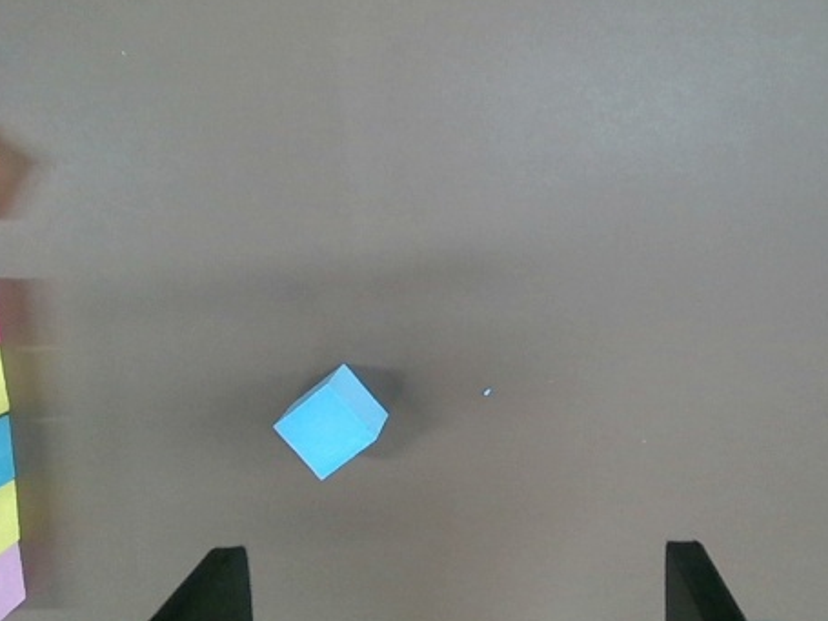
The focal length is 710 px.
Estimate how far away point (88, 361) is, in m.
0.618
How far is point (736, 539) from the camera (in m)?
0.641
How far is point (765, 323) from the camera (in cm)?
60.5
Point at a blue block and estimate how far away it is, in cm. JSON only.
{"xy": [332, 423], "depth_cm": 56.4}
